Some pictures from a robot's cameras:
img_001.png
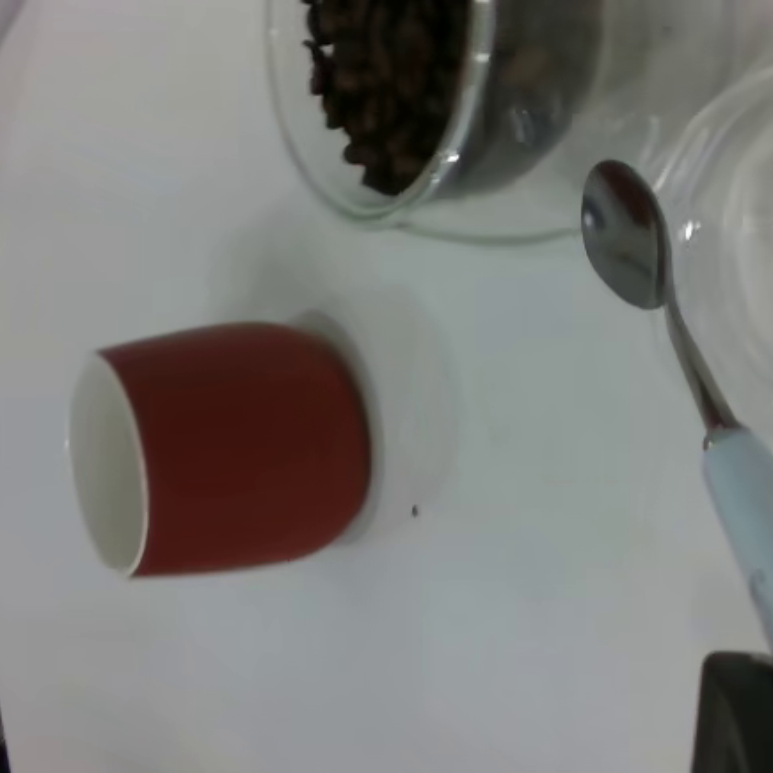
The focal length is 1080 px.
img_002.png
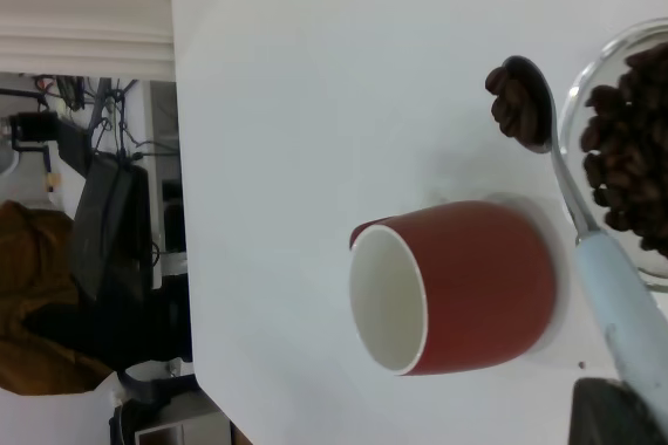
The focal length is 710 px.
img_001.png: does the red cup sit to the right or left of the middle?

left

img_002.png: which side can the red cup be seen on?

right

